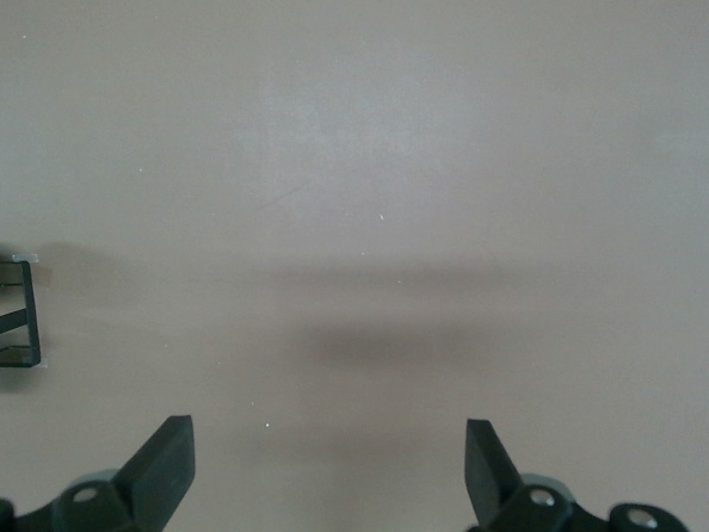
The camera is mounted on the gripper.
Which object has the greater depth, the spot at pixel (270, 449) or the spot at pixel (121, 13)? the spot at pixel (270, 449)
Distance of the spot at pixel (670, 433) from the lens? 574 millimetres
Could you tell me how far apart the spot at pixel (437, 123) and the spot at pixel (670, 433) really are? 487 millimetres
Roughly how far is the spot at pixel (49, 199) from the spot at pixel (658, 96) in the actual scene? 716 millimetres
